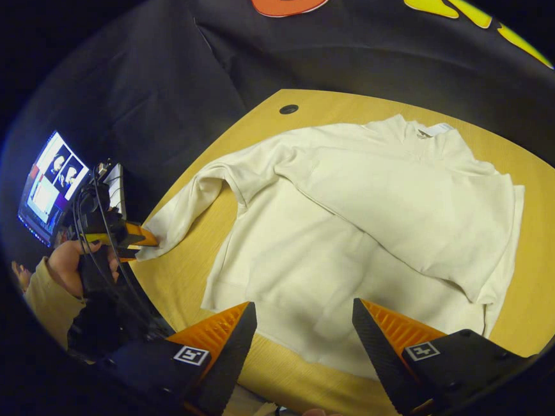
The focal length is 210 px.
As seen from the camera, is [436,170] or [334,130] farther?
[334,130]

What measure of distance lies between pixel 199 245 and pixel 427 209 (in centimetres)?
39.9

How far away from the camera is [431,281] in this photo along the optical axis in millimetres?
192

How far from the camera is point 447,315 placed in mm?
153

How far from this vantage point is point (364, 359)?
0.542 ft

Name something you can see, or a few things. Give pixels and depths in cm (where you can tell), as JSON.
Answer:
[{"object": "garment", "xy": [366, 231], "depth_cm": 25.9}, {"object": "smooth pale wood-grain table", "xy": [545, 277]}]

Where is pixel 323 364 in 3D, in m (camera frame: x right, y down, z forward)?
(0.049, 0.226, 0.182)

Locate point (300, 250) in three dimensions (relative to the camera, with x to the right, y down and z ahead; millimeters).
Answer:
(31, 67, 279)

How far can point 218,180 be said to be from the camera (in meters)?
0.391

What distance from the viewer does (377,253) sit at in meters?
0.242

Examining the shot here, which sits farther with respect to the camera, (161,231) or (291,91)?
(291,91)

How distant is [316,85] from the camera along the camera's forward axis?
1.837ft

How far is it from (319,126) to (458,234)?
38.6 cm

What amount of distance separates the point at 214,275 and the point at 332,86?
0.655m

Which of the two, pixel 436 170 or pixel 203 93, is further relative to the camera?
pixel 203 93

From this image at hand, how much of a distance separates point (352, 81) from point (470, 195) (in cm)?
47.7

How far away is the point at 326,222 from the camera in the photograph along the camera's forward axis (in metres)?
0.292

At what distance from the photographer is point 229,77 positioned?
0.681 meters
